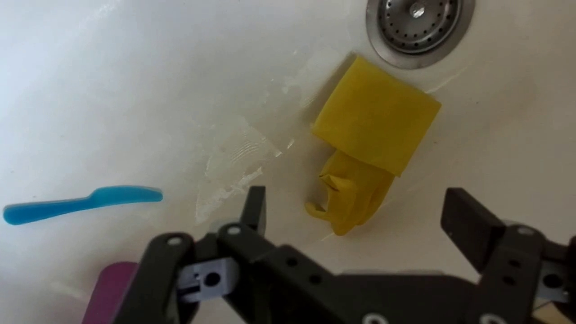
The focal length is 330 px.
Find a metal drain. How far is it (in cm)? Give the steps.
Position in the image: (416, 28)
Opposite edges: (368, 34), (464, 34)
Size in pixels = 464 - 368 = 96 px
Physical size ~ 10.1 cm
Distance = focal length * physical size / size in pixels = 330 * 10.1 / 96 = 34.7 cm
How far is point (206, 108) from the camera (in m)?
0.349
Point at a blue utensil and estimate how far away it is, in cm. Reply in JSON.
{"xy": [20, 213], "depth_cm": 37.5}
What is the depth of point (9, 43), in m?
0.290
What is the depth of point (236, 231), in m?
0.114
